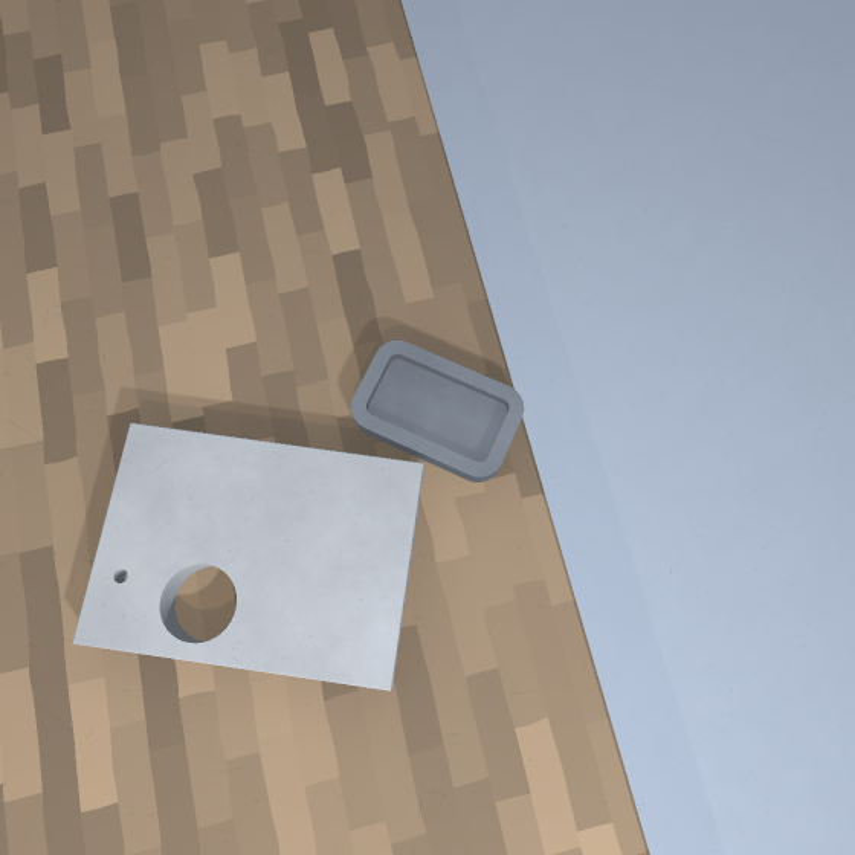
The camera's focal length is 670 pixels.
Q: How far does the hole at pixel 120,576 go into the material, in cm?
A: 1.3
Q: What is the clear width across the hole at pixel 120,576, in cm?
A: 0.7
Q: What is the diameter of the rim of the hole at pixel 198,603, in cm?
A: 4.1
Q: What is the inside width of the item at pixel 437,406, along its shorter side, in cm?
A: 4.1
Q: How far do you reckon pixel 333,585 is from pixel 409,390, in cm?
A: 12.2
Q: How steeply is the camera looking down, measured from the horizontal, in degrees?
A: 75
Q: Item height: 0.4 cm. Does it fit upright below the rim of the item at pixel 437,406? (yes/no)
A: yes
